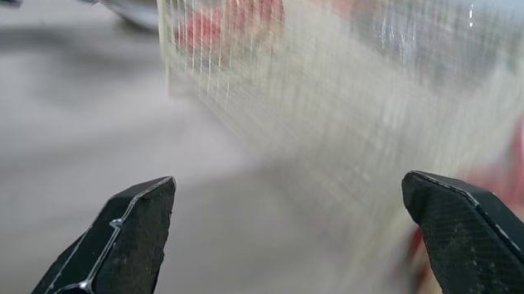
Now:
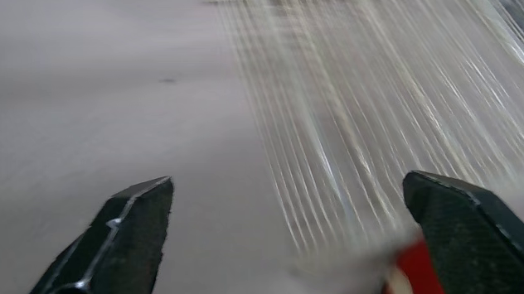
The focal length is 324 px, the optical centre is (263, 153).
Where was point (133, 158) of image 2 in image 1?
hidden
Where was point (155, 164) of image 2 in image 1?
[196, 189]
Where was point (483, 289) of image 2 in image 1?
on the gripper
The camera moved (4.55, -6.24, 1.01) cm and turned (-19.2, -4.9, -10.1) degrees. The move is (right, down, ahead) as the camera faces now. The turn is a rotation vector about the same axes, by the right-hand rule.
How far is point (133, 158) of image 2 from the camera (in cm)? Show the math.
In image 1: hidden, so can't triangulate
Depth ≈ 20.6 cm
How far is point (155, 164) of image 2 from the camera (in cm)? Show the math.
In image 1: (196, 189)
Lens distortion: small
Corrected for the turn = (196, 189) rotated by (19.2, 4.9, 10.1) degrees = (228, 70)
Disparity in y = 70 − 164 = -94 px
Pixels from centre = 70 − 153 = -83 px
Depth = (focal length × move down − pixels from centre × move ahead) ÷ disparity = (324 × (-6.24) − (-83) × 1.01) ÷ (-94) = (-2021.76 − (-83.83)) ÷ (-94) = -1937.93 ÷ (-94) = 20.6 cm
